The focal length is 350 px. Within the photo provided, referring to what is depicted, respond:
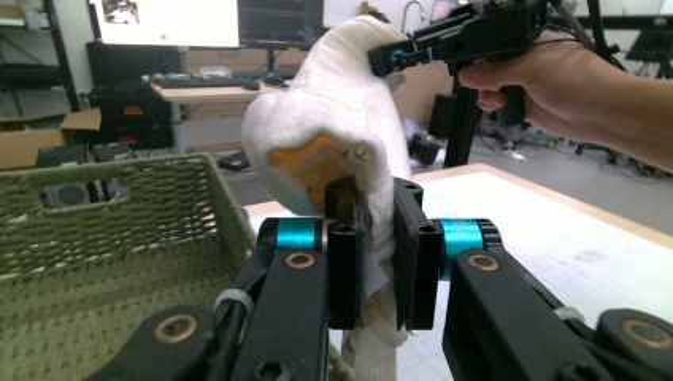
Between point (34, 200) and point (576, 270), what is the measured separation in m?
0.639

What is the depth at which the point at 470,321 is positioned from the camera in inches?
2.54

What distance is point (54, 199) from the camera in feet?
4.382

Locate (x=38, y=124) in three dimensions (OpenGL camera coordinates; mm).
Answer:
(-1907, 423, -2187)

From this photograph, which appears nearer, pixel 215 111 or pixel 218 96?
pixel 218 96

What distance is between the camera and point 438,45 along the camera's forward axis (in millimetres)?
271

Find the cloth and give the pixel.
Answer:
(334, 135)

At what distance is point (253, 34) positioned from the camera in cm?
183.8

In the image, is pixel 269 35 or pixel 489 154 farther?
pixel 489 154

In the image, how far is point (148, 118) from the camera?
2605mm

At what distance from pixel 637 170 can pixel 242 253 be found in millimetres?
3945

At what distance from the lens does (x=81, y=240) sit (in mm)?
380

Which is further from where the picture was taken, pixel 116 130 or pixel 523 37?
pixel 116 130

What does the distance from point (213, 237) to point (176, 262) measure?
5.4cm

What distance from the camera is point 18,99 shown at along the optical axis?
2.478m

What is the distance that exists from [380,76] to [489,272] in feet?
0.856

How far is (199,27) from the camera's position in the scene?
5.381 feet

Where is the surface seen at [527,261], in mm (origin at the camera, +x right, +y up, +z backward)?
(259, -96, -465)
